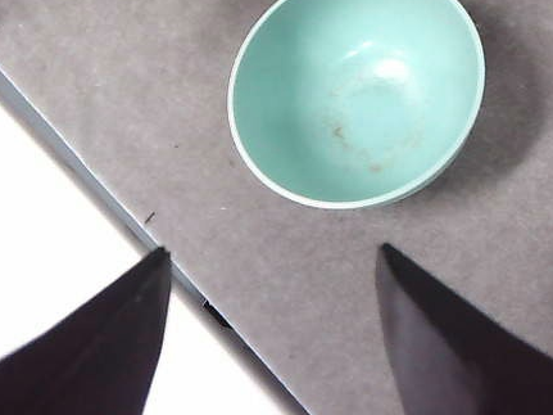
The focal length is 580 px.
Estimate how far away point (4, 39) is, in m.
0.452
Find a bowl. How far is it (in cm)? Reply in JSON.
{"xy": [356, 82], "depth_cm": 32.0}
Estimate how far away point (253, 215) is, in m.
0.323
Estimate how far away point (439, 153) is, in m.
0.271
